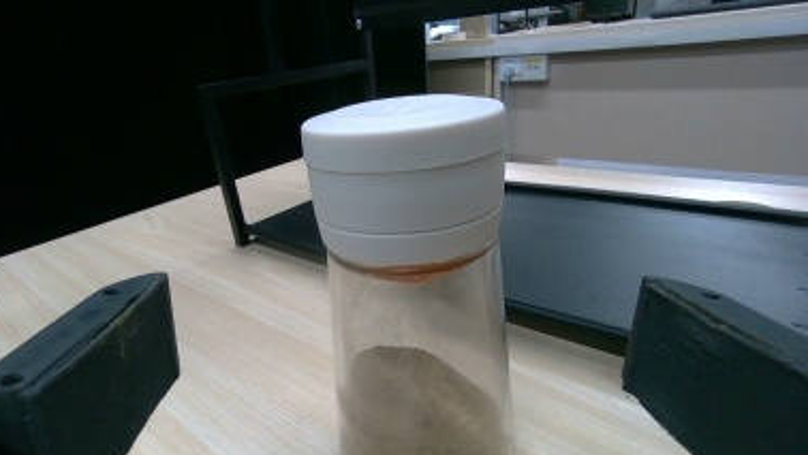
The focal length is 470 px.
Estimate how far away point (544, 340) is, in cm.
26.8
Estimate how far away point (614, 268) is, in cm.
31.0
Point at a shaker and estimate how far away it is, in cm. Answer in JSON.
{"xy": [420, 321], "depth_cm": 13.8}
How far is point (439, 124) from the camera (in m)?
0.112
